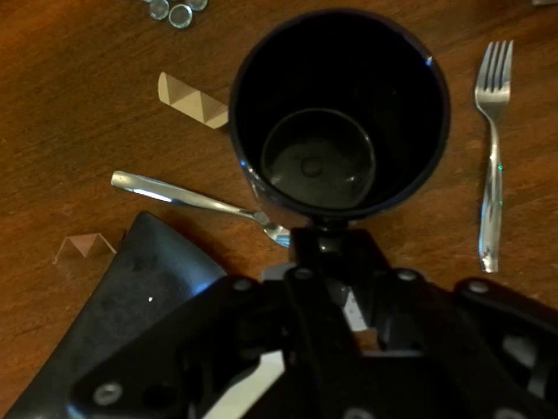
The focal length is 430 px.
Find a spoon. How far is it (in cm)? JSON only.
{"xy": [142, 185], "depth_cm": 39.0}
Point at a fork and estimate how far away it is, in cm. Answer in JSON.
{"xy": [493, 77], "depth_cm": 33.5}
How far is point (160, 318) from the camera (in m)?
0.374
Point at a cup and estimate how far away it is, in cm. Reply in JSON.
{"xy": [341, 108], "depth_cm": 21.7}
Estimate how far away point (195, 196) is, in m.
0.375
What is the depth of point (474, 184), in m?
0.346
